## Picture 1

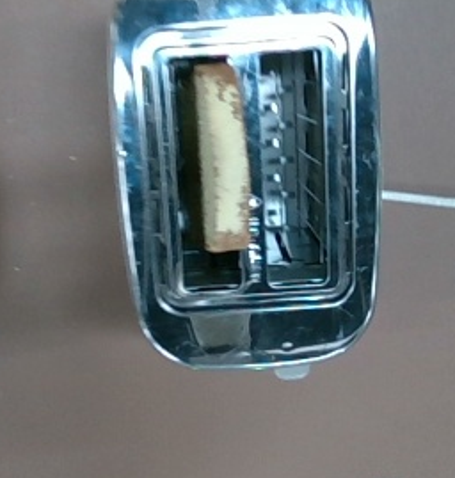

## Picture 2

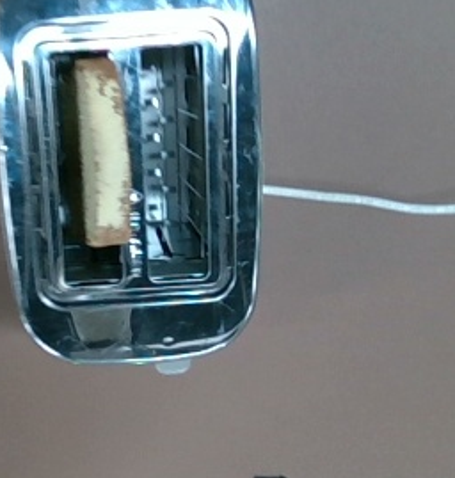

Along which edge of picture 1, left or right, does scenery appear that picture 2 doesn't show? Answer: left
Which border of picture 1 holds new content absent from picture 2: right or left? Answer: left
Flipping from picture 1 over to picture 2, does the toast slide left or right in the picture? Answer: left
